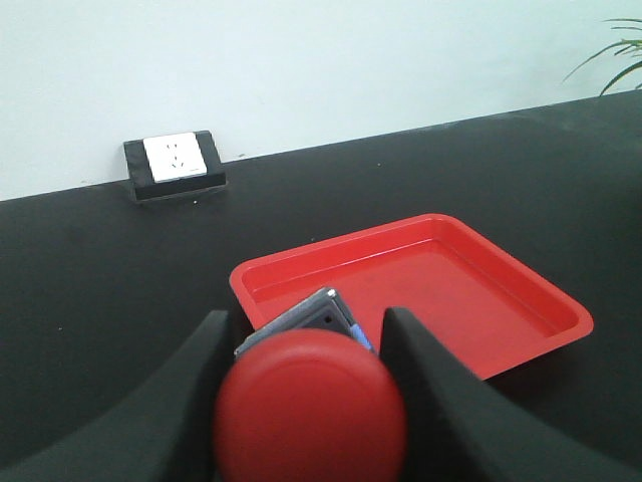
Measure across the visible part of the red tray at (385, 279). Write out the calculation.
Real size ≈ 35.7 cm
Opposite edges: (273, 255), (593, 324)
Size in the image = sqrt((593 - 273)^2 + (324 - 255)^2) = 327 px
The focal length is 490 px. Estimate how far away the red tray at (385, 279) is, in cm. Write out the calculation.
Depth = focal length * real size / size in the image = 490 * 35.7 / 327 = 53.5 cm
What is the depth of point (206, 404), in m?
0.085
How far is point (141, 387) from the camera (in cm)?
8.4
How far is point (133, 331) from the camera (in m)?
0.544
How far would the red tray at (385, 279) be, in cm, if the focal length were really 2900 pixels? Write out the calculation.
Depth = focal length * real size / size in the image = 2900 * 35.7 / 327 = 316.6 cm
